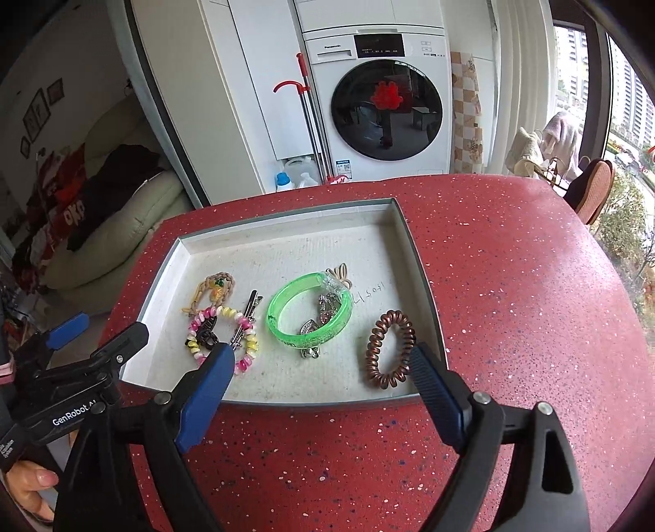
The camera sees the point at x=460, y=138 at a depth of 96 centimeters.
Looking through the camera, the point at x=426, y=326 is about 18 centimeters away.
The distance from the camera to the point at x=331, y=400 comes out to 17 centimeters.
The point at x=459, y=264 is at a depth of 23 centimeters.
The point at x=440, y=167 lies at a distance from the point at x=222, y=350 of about 131 centimeters.
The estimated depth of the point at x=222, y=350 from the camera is 10 centimeters.
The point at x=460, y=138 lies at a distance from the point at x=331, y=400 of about 130 centimeters.
